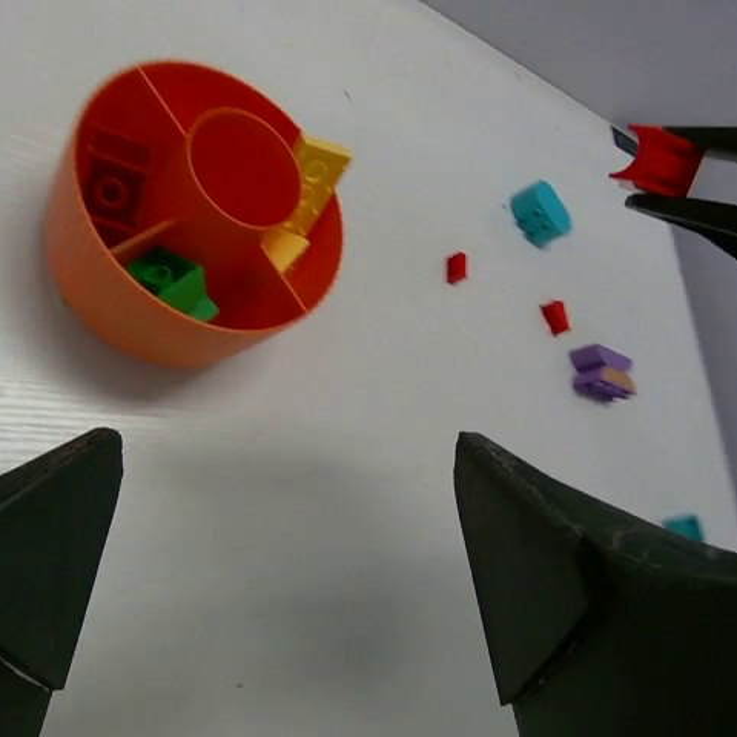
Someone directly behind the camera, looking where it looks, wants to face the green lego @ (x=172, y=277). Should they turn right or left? left
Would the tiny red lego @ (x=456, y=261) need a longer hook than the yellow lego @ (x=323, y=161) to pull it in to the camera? yes
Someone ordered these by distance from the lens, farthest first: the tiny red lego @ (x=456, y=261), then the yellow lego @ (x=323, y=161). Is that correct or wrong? correct
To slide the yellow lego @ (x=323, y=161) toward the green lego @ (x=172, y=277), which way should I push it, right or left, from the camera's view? left
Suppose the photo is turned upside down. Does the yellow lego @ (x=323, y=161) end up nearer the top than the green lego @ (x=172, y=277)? no
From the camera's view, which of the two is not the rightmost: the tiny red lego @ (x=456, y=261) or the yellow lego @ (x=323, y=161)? the yellow lego
